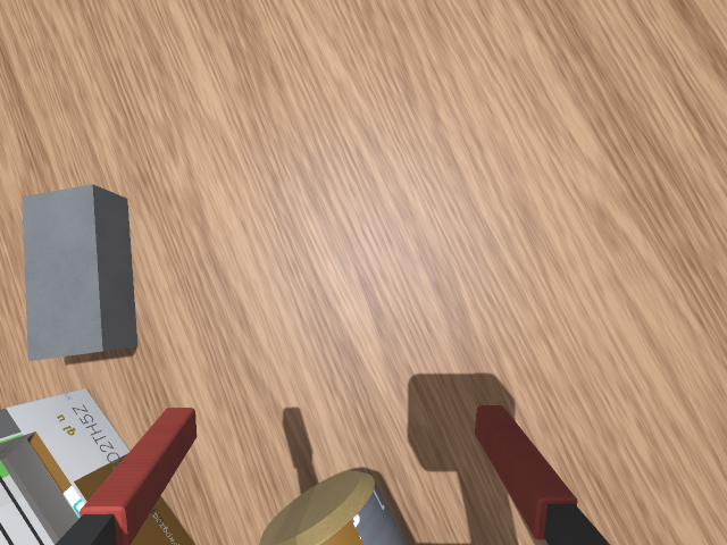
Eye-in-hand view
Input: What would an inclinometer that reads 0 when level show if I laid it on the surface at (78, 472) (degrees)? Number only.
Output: 90
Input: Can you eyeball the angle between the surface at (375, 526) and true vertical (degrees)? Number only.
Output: 28
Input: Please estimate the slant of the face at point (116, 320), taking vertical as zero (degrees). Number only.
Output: 0
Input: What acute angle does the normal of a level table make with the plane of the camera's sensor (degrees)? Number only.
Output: 82
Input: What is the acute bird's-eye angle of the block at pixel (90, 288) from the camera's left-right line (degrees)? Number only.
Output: 82
